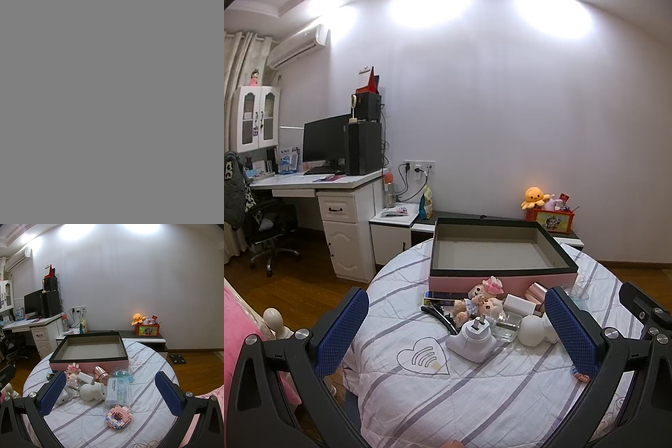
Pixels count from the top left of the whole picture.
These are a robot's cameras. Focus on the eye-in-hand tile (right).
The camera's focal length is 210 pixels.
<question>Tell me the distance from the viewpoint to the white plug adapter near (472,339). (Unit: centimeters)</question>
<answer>I'd estimate 22.9 cm.</answer>
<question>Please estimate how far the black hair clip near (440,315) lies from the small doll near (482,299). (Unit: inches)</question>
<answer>About 2.6 in apart.</answer>
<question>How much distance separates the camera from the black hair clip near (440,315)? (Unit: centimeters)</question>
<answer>30.2 cm or so.</answer>
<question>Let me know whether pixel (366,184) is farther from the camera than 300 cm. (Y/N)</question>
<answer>N</answer>
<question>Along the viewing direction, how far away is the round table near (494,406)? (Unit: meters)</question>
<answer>0.167 m or so.</answer>
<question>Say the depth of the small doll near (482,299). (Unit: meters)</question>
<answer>Somewhere near 0.297 m.</answer>
